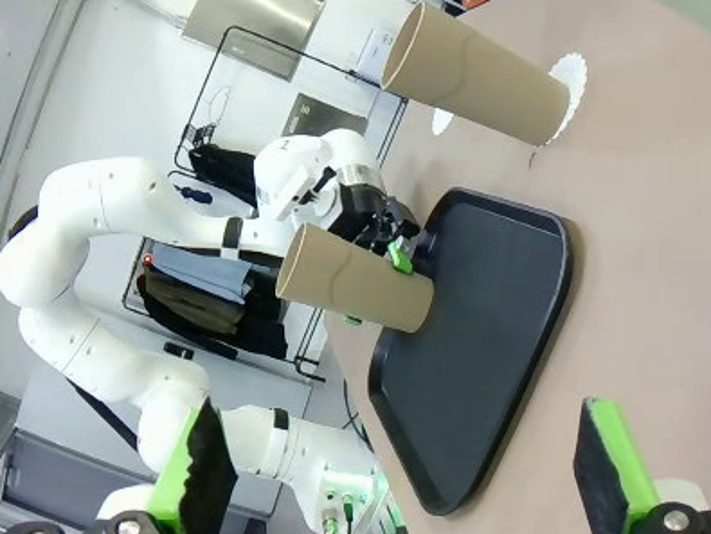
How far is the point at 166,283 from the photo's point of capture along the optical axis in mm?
3995

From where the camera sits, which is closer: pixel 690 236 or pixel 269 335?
pixel 690 236

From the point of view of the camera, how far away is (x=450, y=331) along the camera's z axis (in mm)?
628

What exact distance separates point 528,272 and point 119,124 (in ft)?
13.108

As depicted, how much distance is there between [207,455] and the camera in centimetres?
13.2

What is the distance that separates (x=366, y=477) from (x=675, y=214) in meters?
0.757

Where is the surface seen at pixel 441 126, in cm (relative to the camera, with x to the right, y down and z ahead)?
(12.0, -19.6, 89.4)

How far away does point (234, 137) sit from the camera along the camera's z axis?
4156 millimetres

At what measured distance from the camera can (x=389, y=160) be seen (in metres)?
1.111

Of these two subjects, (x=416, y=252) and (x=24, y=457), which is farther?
(x=24, y=457)

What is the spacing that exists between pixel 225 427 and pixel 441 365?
19.09 inches

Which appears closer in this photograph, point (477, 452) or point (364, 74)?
point (477, 452)

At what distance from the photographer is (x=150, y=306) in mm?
3988

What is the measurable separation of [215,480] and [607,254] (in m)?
0.358

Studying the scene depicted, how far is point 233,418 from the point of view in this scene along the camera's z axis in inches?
39.38

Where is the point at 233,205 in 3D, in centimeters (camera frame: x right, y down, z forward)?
(-79.6, -39.2, 417.9)

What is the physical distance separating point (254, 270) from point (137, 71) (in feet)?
5.001

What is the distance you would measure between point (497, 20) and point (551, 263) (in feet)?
1.544

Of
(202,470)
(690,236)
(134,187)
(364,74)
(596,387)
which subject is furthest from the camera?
(364,74)

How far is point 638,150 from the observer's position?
42.5cm

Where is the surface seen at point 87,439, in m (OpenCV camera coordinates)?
(-1.889, 1.221, 4.242)

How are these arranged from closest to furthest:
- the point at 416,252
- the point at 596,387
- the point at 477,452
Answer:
the point at 596,387 < the point at 477,452 < the point at 416,252

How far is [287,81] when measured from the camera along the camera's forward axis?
4162 mm
